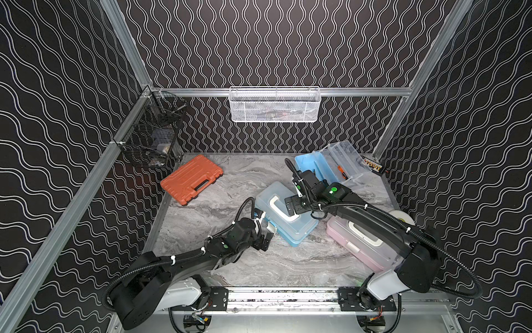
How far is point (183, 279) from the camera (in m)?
0.508
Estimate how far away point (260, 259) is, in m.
0.852
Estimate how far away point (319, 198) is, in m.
0.570
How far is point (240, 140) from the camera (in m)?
1.199
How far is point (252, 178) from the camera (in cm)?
111.4
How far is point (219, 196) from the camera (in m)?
1.047
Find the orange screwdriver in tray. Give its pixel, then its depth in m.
(340, 168), 1.028 m
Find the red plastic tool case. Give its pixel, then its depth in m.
(190, 180), 1.040 m
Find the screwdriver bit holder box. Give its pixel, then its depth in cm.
(371, 164), 115.1 cm
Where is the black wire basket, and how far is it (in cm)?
(153, 145), 86.1 cm
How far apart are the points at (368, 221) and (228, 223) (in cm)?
63.5
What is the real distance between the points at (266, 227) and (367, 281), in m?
0.435
